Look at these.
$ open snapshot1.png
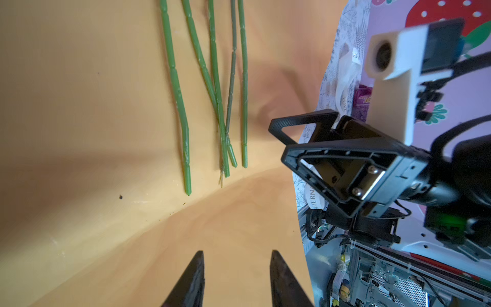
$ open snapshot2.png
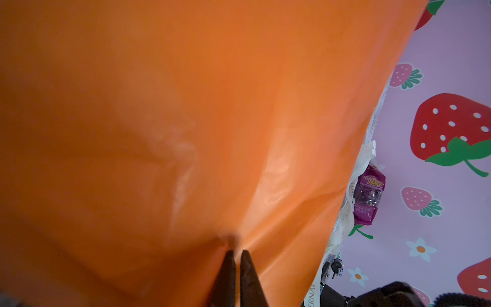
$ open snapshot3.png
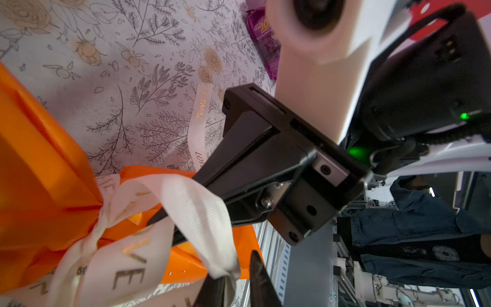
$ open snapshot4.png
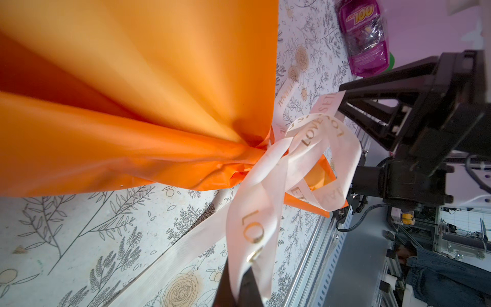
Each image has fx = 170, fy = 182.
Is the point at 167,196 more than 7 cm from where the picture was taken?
yes
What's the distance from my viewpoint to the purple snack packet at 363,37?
Approximately 36.7 cm.
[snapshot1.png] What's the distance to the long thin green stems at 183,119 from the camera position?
It's roughly 14.9 cm from the lens.
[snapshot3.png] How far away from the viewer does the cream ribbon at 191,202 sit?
That's 7.2 cm.
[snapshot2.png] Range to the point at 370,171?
Looks like 50.0 cm.
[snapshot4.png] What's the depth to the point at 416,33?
40.7 cm from the camera.
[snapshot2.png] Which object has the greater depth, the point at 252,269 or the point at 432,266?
The more distant is the point at 432,266.
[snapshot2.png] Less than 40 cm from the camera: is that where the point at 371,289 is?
no
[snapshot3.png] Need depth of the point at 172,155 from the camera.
Maybe 20.3 cm.
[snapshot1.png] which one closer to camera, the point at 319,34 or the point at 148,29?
The point at 148,29 is in front.
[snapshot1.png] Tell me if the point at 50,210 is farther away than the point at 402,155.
no
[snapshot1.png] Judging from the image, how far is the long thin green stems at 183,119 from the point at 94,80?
The distance is about 6.1 cm.
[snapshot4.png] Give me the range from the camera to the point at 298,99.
Approximately 29.3 cm.
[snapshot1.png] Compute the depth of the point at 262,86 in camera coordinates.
It's roughly 21.8 cm from the lens.
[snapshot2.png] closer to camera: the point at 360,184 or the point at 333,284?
The point at 360,184, by the look of it.
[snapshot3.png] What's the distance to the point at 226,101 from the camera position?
12.2 cm from the camera.
